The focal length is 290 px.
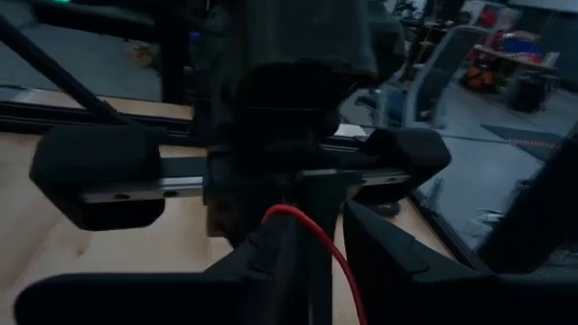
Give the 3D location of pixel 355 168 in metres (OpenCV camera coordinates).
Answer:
(0.034, 0.002, 0.154)

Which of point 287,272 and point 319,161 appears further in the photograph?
point 319,161

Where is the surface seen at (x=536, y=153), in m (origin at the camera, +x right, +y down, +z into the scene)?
(2.745, -0.130, 3.252)

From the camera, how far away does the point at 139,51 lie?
114.67 inches

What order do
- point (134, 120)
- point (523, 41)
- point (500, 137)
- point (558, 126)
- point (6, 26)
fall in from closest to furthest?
point (6, 26) → point (134, 120) → point (500, 137) → point (558, 126) → point (523, 41)

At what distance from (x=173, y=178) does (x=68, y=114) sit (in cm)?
49.8

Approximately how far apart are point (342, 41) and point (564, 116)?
230.42 inches

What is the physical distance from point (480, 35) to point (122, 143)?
203.7 cm

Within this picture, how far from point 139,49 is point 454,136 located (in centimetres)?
345.0

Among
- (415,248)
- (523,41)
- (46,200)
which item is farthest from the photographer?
(523,41)

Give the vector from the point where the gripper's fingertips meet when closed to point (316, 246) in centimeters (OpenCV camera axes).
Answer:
(0.0, 1.6, 1.4)

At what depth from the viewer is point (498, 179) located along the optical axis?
8.282 feet

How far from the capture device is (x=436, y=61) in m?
1.687

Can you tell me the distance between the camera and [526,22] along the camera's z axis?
13.849 feet

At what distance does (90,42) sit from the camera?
3.046 m

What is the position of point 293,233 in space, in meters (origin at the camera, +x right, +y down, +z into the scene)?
(0.001, 0.020, 0.084)

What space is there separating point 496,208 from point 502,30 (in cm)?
376.7

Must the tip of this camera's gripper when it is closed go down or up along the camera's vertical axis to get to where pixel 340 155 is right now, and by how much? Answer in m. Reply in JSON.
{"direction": "up", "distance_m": 0.023}

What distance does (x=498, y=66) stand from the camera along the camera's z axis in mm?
4592

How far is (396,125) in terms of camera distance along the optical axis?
1.902 metres

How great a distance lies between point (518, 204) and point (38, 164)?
3.233 feet

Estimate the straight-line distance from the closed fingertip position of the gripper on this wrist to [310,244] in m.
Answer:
0.021

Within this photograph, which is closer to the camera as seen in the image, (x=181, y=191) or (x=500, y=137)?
(x=181, y=191)

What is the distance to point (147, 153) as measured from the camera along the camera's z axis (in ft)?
0.364

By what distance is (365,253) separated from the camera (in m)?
0.081

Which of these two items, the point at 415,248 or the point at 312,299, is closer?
the point at 415,248

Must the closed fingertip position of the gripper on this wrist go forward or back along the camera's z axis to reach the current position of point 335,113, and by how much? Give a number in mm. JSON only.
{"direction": "forward", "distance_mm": 32}
